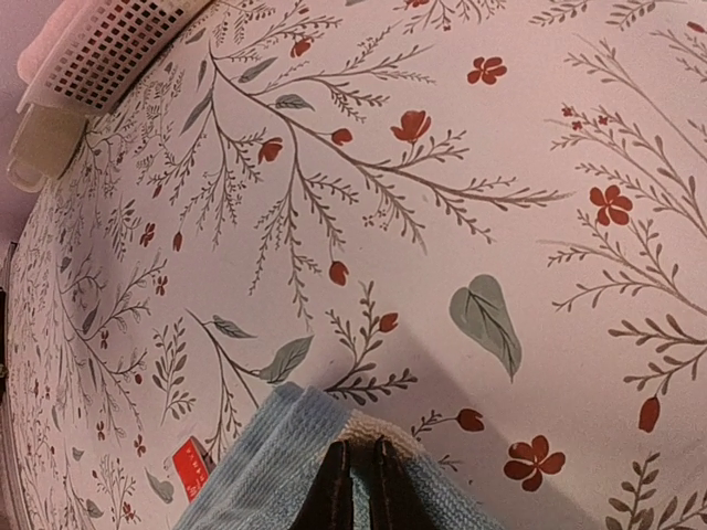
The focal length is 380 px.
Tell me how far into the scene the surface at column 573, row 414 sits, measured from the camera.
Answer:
3.5 inches
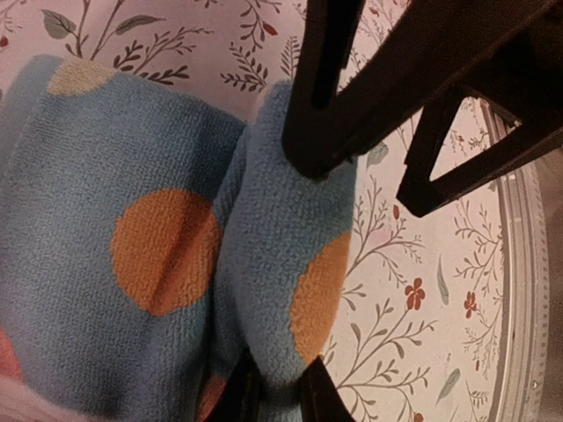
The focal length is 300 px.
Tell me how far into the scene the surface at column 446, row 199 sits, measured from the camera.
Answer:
4.0 inches
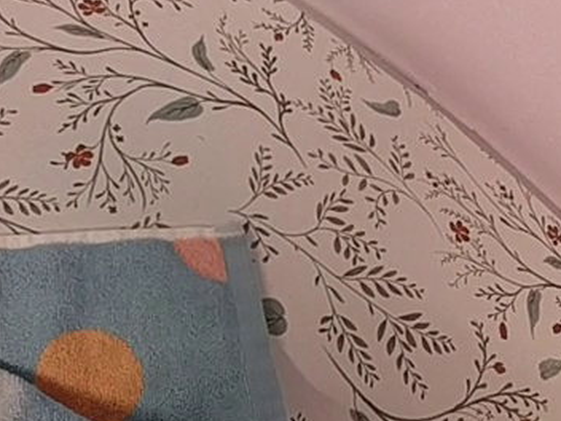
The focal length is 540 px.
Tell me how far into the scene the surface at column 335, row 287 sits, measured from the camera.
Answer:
10.7 inches
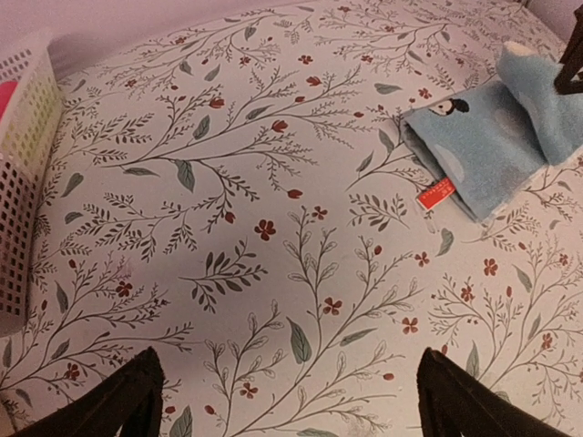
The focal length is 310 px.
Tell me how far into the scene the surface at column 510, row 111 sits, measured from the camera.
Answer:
11.2 inches
